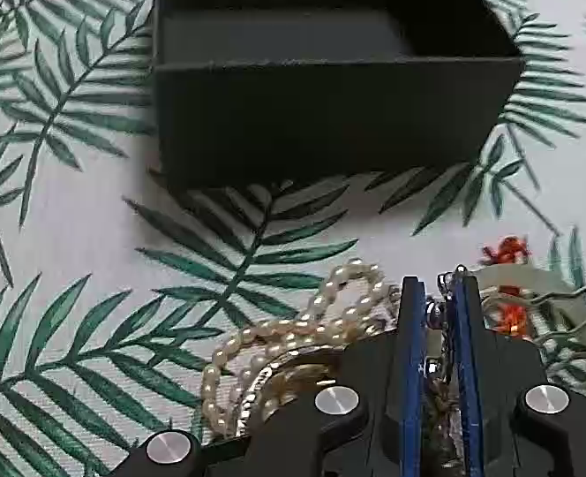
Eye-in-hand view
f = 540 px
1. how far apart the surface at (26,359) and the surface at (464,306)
Approx. 13.0 centimeters
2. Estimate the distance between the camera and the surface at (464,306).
Approx. 10.5 centimeters
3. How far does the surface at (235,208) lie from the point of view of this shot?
Approx. 19.2 centimeters
